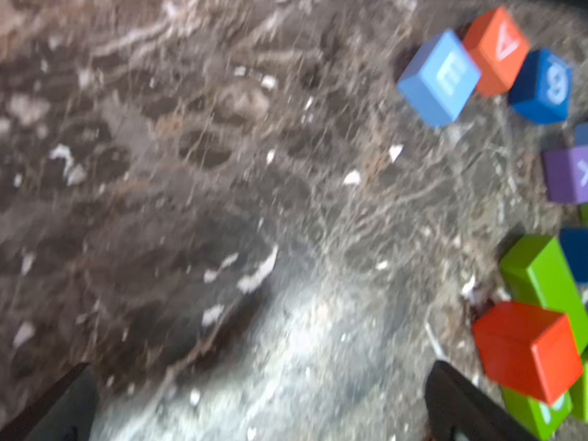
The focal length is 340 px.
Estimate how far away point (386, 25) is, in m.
0.164
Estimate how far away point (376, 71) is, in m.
0.160
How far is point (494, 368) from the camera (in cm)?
16.5
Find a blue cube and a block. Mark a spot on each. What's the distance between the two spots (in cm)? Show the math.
Blue cube: at (539, 96), depth ≈ 18.1 cm
Block: at (439, 78), depth ≈ 15.5 cm
Gap in the image plane ≈ 6.8 cm
Depth gap = 18.1 - 15.5 = 2.6 cm
Total distance = √(gap in the image plane² + depth gap²) = √(6.8² + 2.6²) = 7.3 cm
